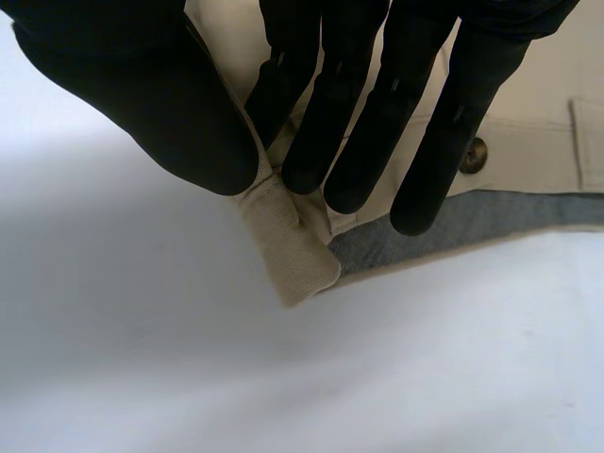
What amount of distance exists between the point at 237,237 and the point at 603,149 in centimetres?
20.4

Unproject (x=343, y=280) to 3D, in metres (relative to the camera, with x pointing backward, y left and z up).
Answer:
(-0.183, -0.022, -0.028)

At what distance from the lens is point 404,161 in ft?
0.600

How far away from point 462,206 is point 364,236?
2.16 inches

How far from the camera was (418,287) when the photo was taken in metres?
0.193

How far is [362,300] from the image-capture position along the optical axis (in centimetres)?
18.5

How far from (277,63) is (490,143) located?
0.123 m

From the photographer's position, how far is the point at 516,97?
0.199 metres

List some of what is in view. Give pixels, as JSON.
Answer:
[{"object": "button", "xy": [473, 157]}]

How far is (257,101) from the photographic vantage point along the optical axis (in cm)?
13.6

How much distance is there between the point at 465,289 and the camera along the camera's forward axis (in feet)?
0.654

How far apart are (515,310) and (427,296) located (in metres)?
0.056

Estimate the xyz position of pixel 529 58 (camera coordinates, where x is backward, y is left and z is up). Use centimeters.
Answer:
(-20.3, -12.8, 9.1)

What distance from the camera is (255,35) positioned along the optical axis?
167 mm

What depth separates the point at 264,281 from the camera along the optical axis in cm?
17.1
